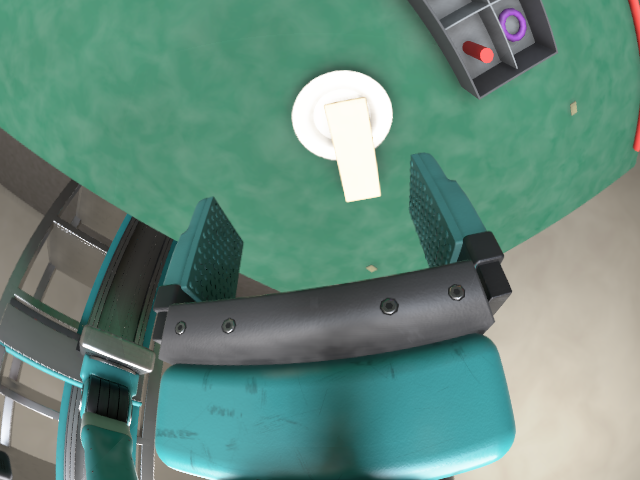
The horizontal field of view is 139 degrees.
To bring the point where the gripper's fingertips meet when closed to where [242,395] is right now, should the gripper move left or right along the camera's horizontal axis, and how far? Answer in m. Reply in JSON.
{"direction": "left", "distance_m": 0.016}

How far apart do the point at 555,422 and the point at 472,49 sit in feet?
6.170

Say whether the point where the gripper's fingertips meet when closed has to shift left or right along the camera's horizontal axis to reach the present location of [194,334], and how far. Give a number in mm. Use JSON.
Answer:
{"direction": "left", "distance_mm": 35}

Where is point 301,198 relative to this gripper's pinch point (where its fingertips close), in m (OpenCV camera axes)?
(-0.026, -0.044, 0.267)

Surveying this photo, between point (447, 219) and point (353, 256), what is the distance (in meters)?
0.439

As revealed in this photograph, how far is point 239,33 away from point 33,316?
0.728 m

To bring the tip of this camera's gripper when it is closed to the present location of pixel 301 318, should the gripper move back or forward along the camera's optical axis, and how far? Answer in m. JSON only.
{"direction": "back", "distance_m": 0.065}

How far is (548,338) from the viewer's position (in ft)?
3.708

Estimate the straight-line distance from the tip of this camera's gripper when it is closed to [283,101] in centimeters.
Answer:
21.0

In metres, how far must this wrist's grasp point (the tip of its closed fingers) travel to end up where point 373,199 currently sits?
0.292

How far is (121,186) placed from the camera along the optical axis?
1.131 ft

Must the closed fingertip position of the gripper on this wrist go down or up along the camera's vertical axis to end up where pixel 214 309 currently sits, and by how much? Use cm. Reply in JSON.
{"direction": "down", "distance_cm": 3.9}

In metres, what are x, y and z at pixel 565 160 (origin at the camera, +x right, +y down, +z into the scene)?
(0.466, -0.151, 0.329)

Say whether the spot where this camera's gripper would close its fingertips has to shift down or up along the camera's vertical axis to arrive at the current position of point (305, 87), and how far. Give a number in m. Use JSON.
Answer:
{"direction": "up", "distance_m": 0.147}

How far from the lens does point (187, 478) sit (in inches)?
47.50

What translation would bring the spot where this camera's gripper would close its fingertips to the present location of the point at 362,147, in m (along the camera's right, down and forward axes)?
(0.055, -0.096, 0.179)

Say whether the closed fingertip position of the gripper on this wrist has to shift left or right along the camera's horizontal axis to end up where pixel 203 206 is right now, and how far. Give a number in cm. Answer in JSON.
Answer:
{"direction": "left", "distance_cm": 5.4}

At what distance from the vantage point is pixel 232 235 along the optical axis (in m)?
0.135

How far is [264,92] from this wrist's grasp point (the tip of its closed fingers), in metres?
0.213

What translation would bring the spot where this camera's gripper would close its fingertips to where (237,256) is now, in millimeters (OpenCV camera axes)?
(-42, 28, 7)
